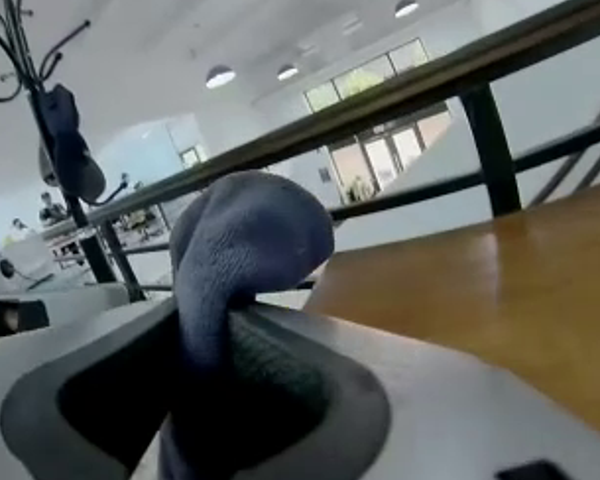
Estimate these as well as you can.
depth of the spot at pixel (x=408, y=270)	54cm
less depth (the spot at pixel (x=370, y=309) vs the spot at pixel (x=117, y=60))	the spot at pixel (x=370, y=309)
line length the spot at pixel (x=219, y=6) to the spot at pixel (x=140, y=0)	169cm
camera depth of the spot at pixel (x=140, y=0)	326cm
the spot at pixel (x=219, y=6) depth value	440cm
